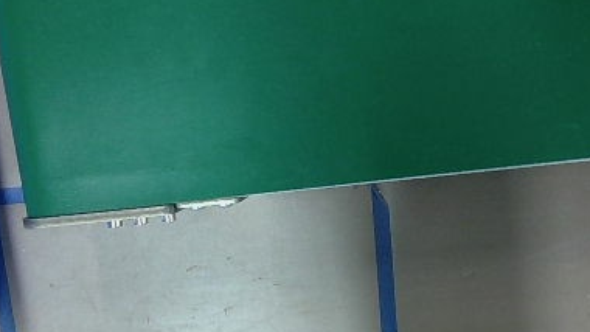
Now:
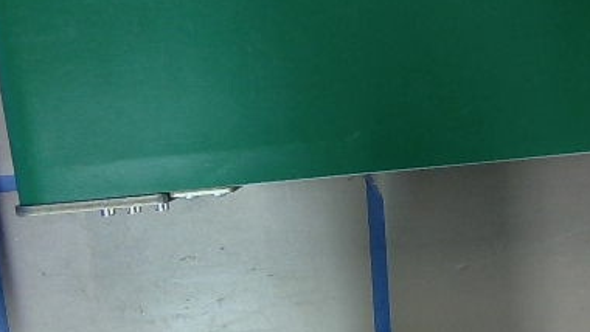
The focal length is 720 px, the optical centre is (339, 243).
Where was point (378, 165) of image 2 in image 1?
[383, 174]
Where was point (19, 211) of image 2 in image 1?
[26, 223]
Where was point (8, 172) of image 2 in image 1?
[16, 185]
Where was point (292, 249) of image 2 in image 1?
[298, 258]
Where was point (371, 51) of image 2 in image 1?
[375, 61]
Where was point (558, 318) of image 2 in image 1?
[565, 325]
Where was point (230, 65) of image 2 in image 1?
[235, 77]
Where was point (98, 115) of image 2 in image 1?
[104, 127]
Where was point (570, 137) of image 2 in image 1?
[575, 144]
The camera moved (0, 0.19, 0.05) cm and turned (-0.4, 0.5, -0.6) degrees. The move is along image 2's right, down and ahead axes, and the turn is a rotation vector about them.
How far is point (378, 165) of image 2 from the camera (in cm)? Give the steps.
In image 1: (383, 174)
Lens distortion: small
Without the rotation = (383, 174) rotated by (0.4, -0.5, 0.6) degrees = (377, 169)
Shift in y = 169 - 165 = 4 px, too small to triangulate
Depth by eye ≈ 36.6 cm
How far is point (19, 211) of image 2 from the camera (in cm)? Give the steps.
In image 1: (26, 223)
Lens distortion: small
Without the rotation = (26, 223) rotated by (0.4, -0.5, 0.6) degrees = (19, 215)
Shift in y = 215 - 211 = 4 px, too small to triangulate
Depth by eye ≈ 37.3 cm
